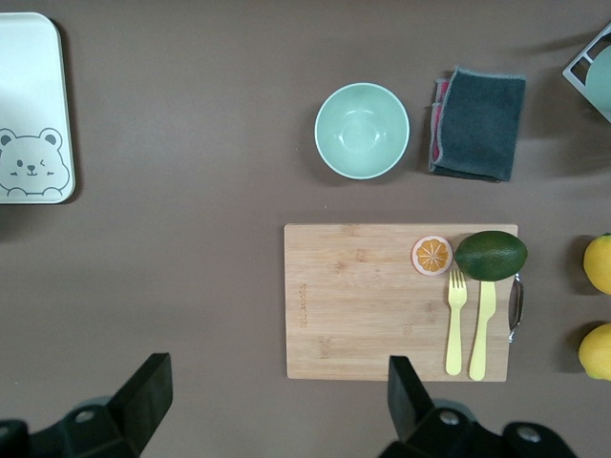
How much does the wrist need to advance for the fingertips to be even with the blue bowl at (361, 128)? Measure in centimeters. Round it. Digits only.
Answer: 37
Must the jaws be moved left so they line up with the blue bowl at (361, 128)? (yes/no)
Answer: no
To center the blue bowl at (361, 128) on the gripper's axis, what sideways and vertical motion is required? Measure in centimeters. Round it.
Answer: 9 to the right, then 16 up
